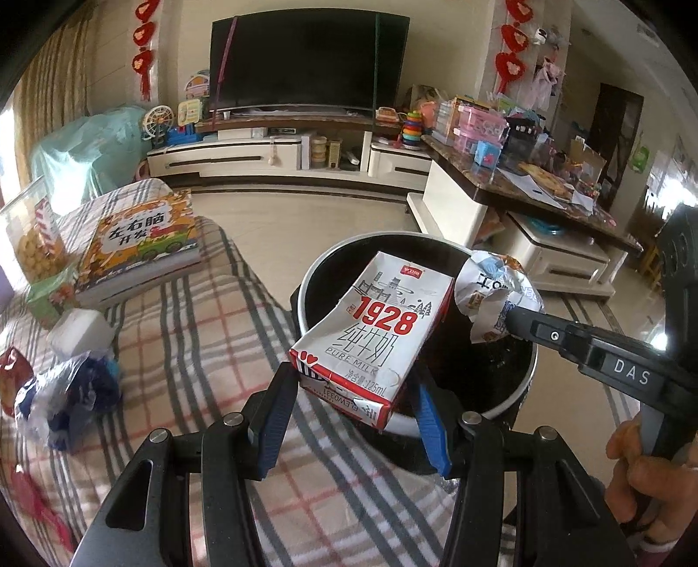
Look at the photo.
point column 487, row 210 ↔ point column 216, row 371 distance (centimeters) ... 99.9
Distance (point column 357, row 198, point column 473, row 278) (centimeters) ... 144.2
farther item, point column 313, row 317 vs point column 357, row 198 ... point column 357, row 198
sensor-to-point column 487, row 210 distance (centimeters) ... 87.0
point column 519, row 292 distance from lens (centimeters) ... 15.1
